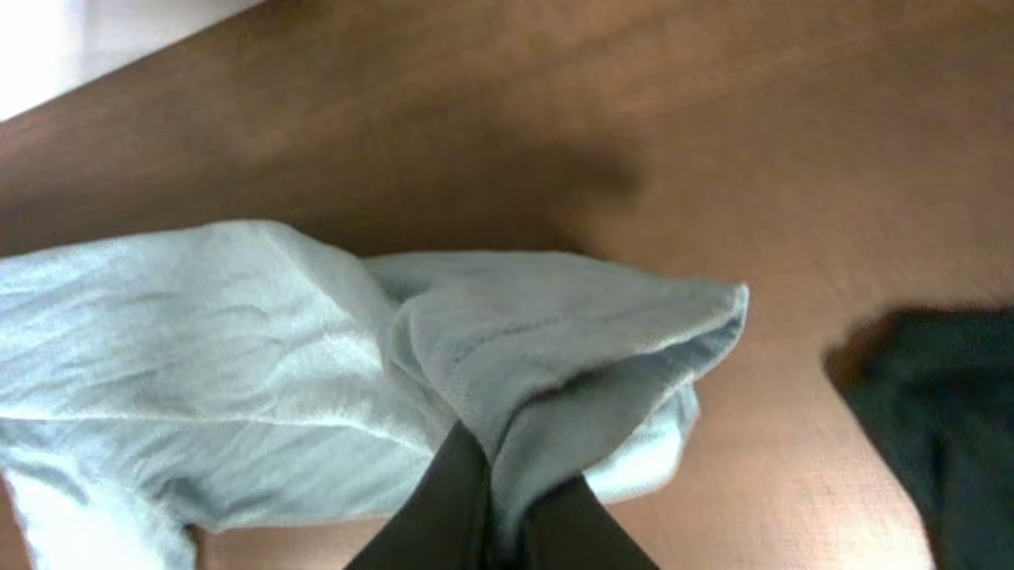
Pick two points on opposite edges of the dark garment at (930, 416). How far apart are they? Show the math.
Real size ≈ 11.0 cm
Edges: (930, 312), (930, 534)
Size in the image = 534 - 312 = 222 px
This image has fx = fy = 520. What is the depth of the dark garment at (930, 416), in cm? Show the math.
Depth = focal length * real size / size in the image = 520 * 11.0 / 222 = 25.8 cm
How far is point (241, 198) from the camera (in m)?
0.362
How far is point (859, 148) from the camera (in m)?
0.253
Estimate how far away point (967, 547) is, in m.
0.243
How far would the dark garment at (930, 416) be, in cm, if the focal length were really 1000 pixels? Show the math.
Depth = focal length * real size / size in the image = 1000 * 11.0 / 222 = 49.5 cm
